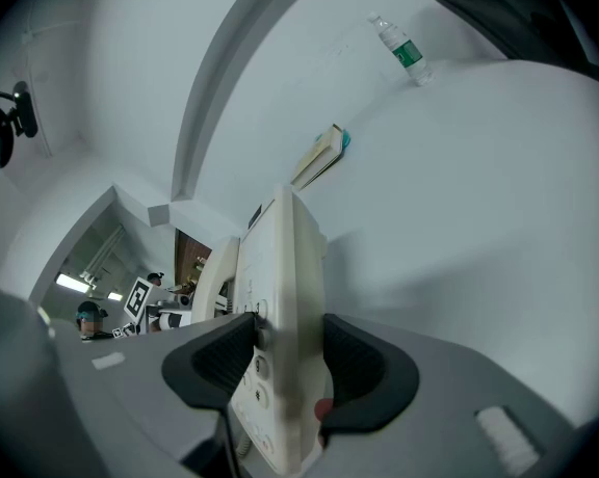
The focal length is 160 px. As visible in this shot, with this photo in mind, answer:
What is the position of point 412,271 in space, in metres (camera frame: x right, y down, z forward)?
(0.107, 0.031, 0.131)

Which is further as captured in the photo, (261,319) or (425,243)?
(425,243)

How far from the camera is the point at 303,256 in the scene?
10.2 centimetres

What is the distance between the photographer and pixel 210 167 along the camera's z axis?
1.005 meters

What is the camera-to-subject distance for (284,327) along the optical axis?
3.11 inches

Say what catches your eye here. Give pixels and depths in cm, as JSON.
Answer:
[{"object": "book", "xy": [317, 155], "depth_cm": 43.0}, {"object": "telephone", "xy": [285, 277], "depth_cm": 9.1}]

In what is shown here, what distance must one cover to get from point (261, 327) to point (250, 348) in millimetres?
17

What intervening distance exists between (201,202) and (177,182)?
0.291m

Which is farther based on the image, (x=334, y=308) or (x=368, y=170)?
(x=368, y=170)

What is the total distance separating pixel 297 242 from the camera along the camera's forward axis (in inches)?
4.02

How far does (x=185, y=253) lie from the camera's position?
2.273 metres

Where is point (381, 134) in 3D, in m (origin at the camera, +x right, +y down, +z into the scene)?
(0.197, -0.248, 0.315)

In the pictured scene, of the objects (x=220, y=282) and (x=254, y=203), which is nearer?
(x=220, y=282)

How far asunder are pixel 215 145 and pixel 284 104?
0.533 metres

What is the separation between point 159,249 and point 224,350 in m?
3.376

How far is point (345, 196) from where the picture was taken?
304 millimetres

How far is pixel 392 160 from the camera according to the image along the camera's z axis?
23.8cm

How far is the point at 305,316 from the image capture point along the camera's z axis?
0.088 m
